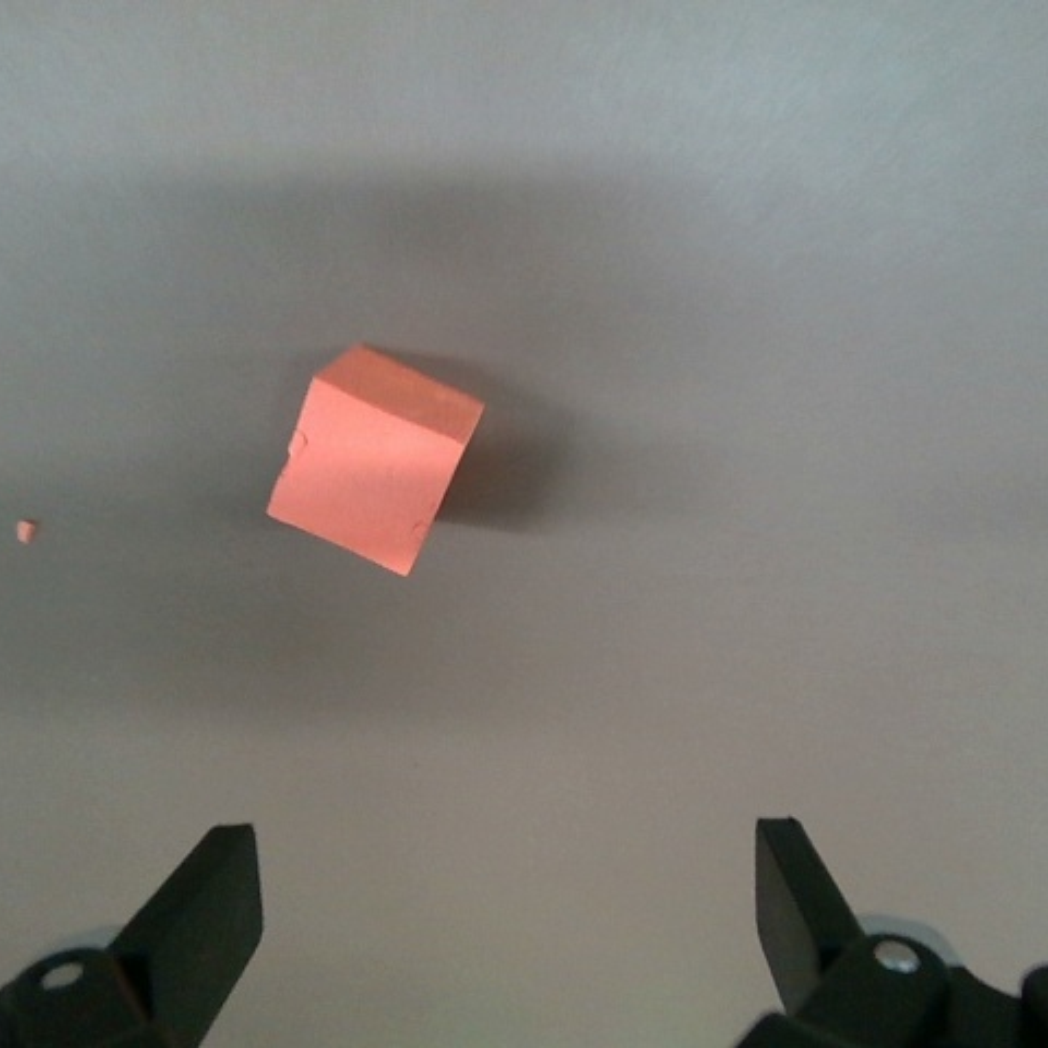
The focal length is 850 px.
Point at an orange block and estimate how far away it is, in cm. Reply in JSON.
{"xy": [380, 435], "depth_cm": 31.0}
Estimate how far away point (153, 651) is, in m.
0.429
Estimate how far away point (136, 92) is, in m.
0.323
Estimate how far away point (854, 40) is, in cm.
29.8
